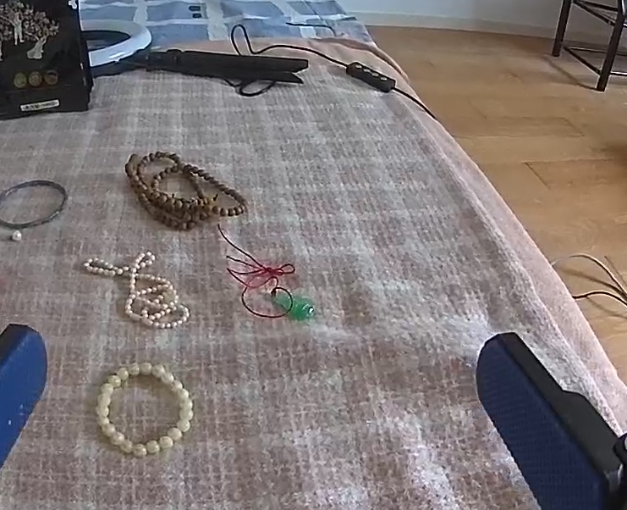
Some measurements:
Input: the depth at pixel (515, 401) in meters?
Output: 0.096 m
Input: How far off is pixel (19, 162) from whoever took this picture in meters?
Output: 0.452 m
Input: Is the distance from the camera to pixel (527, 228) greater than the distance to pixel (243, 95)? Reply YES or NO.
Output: YES
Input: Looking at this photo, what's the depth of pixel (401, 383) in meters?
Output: 0.318 m
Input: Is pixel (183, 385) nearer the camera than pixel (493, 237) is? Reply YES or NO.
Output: YES
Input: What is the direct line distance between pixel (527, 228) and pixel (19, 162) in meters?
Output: 0.907 m
